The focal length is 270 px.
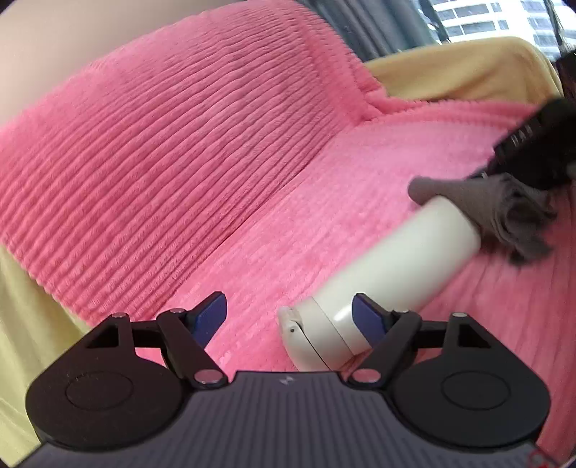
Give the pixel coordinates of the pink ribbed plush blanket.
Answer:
(202,173)

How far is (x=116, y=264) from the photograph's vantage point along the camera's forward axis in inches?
14.85

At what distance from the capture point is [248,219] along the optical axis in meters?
0.501

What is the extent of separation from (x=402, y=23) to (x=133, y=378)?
2.296 ft

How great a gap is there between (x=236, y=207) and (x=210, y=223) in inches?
2.30

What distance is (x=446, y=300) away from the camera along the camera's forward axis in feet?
0.688

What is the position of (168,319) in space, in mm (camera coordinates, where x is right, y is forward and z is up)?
(-46, 96, -29)

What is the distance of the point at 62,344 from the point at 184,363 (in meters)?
0.520

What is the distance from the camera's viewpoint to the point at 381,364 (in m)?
0.068

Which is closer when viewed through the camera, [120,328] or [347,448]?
[347,448]

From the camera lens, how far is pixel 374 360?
71 mm

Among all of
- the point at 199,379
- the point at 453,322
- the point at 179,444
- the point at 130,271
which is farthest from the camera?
the point at 130,271

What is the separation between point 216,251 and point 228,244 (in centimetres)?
2.6

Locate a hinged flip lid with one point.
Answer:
[313, 336]

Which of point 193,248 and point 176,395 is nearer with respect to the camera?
point 176,395

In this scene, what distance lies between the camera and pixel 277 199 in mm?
526

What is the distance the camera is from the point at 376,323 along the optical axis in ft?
0.380

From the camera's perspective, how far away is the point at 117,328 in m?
0.084

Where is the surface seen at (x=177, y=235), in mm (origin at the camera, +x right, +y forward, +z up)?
(-180, 423, 17)
